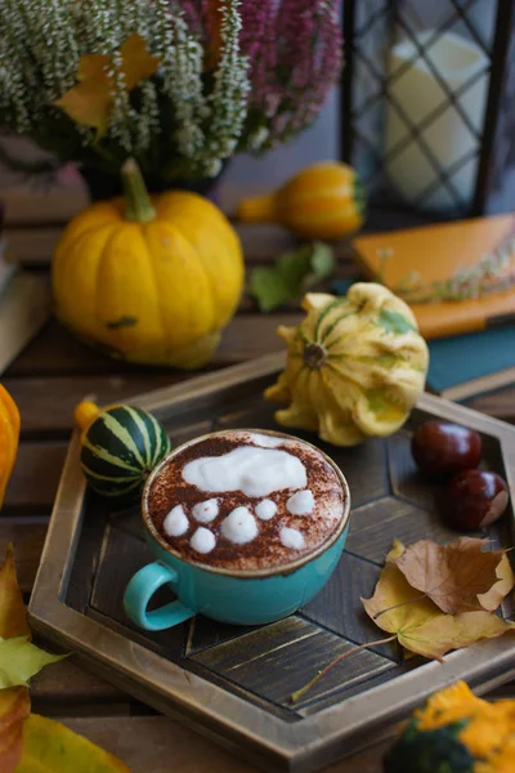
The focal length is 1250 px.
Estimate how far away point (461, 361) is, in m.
0.90
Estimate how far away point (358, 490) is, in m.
0.80
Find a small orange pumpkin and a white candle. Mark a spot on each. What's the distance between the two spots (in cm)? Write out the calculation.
Small orange pumpkin: at (312, 202), depth ≈ 103.6 cm
White candle: at (442, 128), depth ≈ 102.3 cm
Offset in the image plane ≈ 12.1 cm
Depth offset = 103.6 - 102.3 = 1.3 cm
Total distance = √(offset in the image plane² + depth offset²) = √(12.1² + 1.3²) = 12.2 cm
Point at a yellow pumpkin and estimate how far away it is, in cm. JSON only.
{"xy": [148, 276], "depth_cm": 86.6}
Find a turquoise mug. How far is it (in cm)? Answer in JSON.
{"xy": [229, 584], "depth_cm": 66.4}
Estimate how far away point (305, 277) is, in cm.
101.2
